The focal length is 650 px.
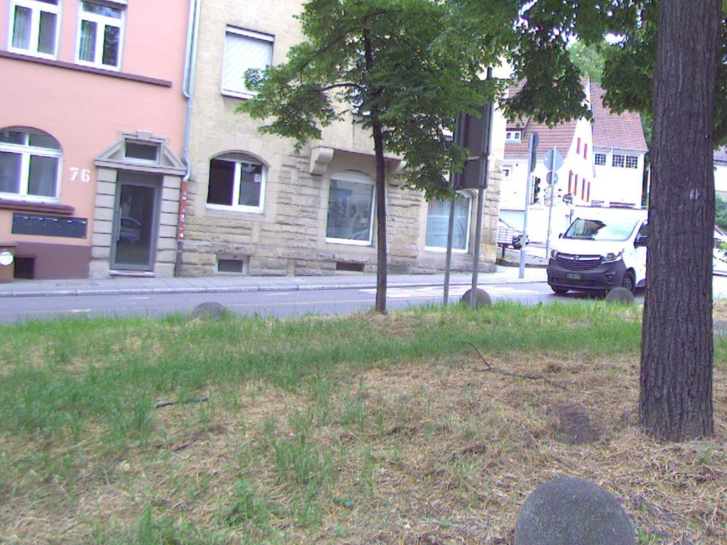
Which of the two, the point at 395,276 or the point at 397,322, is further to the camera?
the point at 395,276

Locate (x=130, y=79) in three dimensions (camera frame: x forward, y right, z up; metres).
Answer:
(16.57, -5.75, 4.62)

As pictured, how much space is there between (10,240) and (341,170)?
8.53 metres

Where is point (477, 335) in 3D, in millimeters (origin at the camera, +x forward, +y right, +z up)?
(6418, 1147, -604)

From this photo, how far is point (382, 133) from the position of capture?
8574mm

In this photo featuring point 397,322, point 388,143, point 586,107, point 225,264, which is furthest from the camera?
point 225,264

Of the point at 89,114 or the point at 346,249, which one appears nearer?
the point at 89,114

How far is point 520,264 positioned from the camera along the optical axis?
22.7m

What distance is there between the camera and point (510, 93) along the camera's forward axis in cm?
590

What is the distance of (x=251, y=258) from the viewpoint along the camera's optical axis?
1810 cm

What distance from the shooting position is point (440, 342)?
6093 millimetres

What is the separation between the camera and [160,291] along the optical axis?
1396cm

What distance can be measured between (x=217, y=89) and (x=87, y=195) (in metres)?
4.14

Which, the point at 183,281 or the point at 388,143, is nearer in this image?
the point at 388,143

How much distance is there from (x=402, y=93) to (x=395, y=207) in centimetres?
1279

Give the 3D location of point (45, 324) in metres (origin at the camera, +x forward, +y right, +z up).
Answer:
(7.19, -3.31, -0.52)

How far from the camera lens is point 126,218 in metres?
17.1

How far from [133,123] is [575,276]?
1141cm

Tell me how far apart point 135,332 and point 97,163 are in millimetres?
11001

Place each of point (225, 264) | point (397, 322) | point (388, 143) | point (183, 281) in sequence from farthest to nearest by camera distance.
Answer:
point (225, 264) > point (183, 281) > point (388, 143) > point (397, 322)

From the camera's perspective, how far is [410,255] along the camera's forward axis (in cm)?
2002

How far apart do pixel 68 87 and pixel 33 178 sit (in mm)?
2232

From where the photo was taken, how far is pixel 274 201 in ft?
59.9
